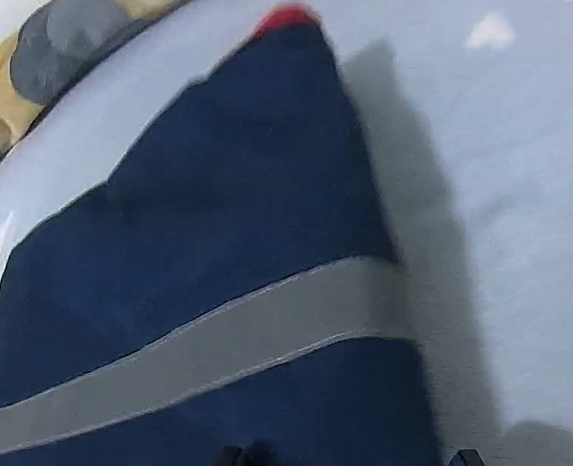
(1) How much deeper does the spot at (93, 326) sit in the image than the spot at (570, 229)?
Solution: 31 mm
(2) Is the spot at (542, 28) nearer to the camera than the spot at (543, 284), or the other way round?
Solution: the spot at (543, 284)
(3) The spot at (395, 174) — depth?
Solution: 219 mm
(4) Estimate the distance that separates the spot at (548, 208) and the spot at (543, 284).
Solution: 34 mm
